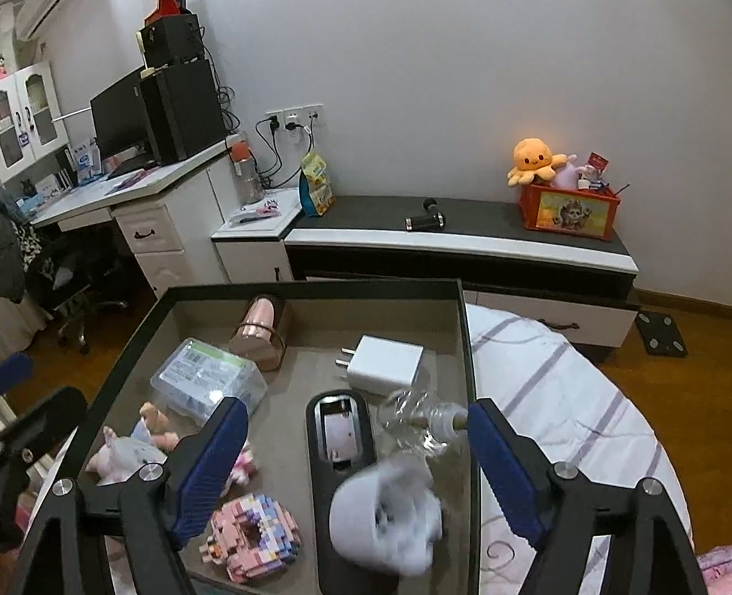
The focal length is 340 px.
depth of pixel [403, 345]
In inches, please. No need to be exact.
around 10 inches

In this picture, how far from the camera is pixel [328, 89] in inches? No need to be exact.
around 43 inches

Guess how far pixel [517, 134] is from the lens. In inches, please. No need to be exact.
around 40 inches

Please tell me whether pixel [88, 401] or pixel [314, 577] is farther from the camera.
pixel [88, 401]

